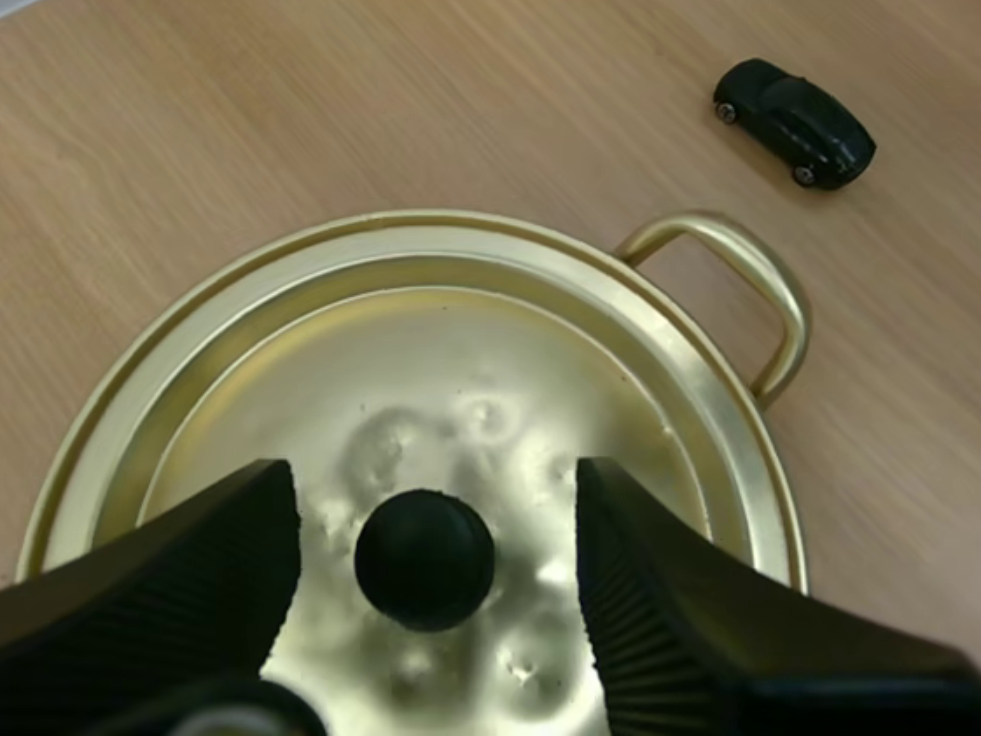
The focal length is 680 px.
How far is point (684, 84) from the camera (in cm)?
29.5
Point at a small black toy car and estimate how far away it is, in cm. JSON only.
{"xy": [782, 111], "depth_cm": 26.9}
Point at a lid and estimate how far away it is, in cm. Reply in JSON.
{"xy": [452, 352], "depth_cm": 17.4}
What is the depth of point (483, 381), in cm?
17.1
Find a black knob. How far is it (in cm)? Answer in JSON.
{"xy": [424, 544], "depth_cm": 12.6}
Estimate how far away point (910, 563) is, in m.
0.229
